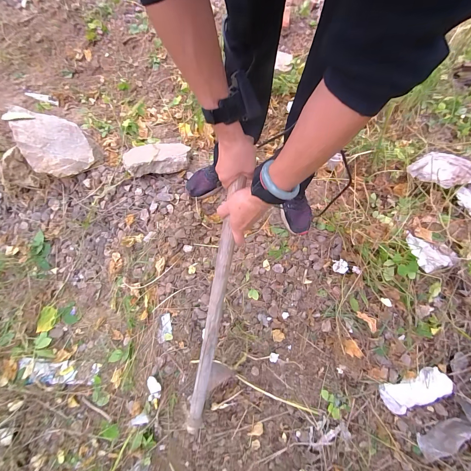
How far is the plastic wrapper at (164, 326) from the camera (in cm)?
77.4
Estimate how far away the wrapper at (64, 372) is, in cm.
73.4
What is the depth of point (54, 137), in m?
0.787
